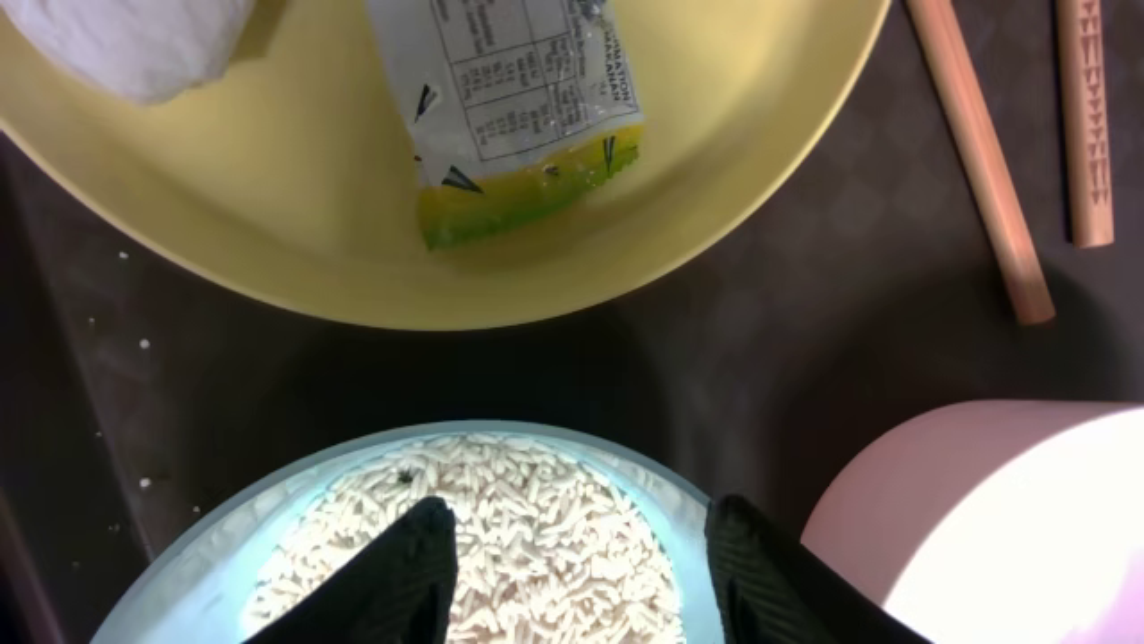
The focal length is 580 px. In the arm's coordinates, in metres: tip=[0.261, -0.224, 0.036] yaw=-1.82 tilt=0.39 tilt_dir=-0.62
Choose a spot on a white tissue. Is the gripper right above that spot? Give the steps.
White tissue: pixel (149, 47)
Spot straight below the gripper: (548, 460)
Offset right in the image ≈ -0.072 m
Offset up in the image ≈ 0.081 m
Image right, in the arm's axes = (cos(yaw), sin(yaw)) = (cos(-1.82), sin(-1.82)) = (-0.247, -0.969)
Image up, in the arm's axes = (-sin(yaw), cos(yaw)) = (0.969, -0.247)
Move = offset right × image right + offset up × image up = -0.072 × (-0.247, -0.969) + 0.081 × (0.969, -0.247) = (0.096, 0.050) m
Goal = tip + move = (0.261, -0.224) + (0.096, 0.050) = (0.357, -0.174) m
Distance to move = √(0.096² + 0.050²) = 0.108 m
Lined up (within 0.02 m)? 0.108 ≥ 0.02, so no
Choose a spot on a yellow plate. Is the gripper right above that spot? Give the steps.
Yellow plate: pixel (252, 176)
Spot straight below the gripper: (548, 460)
Offset right in the image ≈ -0.061 m
Offset up in the image ≈ 0.061 m
Image right, in the arm's axes = (cos(yaw), sin(yaw)) = (cos(-1.82), sin(-1.82)) = (-0.247, -0.969)
Image up, in the arm's axes = (-sin(yaw), cos(yaw)) = (0.969, -0.247)
Move = offset right × image right + offset up × image up = -0.061 × (-0.247, -0.969) + 0.061 × (0.969, -0.247) = (0.074, 0.044) m
Goal = tip + move = (0.261, -0.224) + (0.074, 0.044) = (0.335, -0.180) m
Distance to move = √(0.074² + 0.044²) = 0.086 m
Lined up (within 0.02 m)? 0.086 ≥ 0.02, so no
